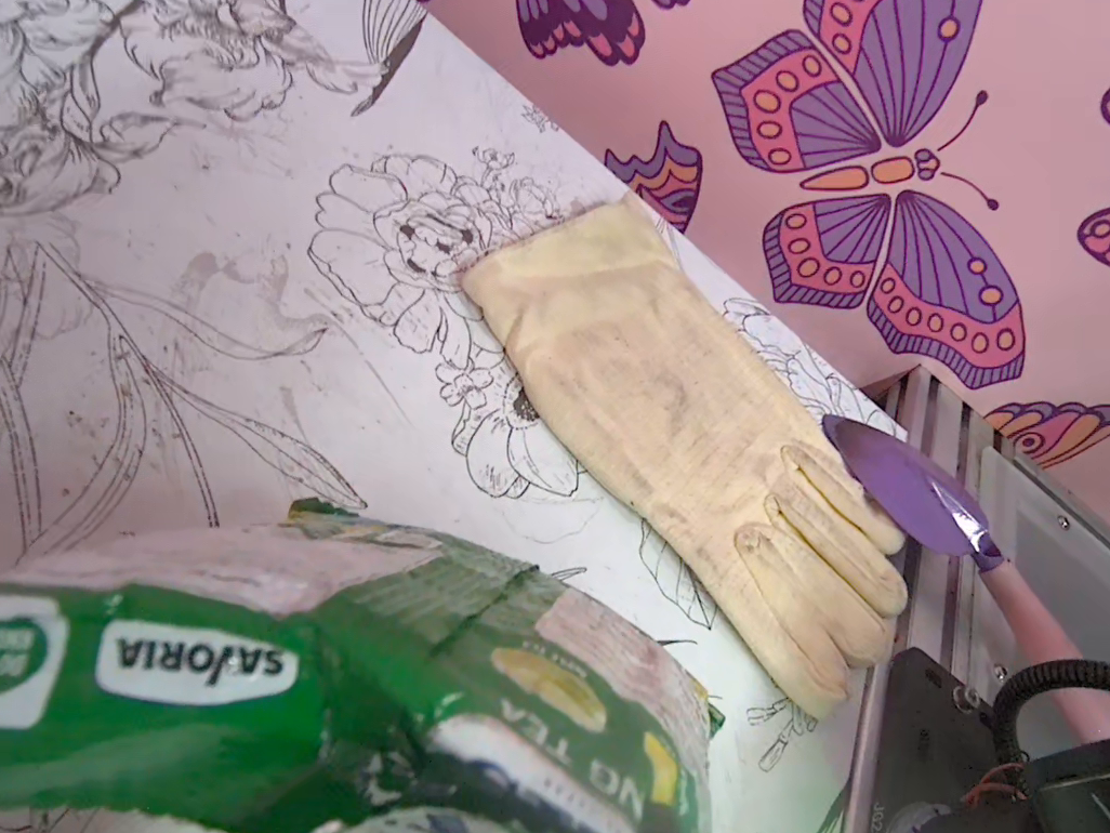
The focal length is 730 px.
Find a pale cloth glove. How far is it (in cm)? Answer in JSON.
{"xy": [659, 397], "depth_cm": 35.0}
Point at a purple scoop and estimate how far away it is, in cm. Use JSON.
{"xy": [911, 487], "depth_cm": 39.3}
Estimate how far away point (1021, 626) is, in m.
0.382
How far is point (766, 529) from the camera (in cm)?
33.8
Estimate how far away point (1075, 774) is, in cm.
22.1
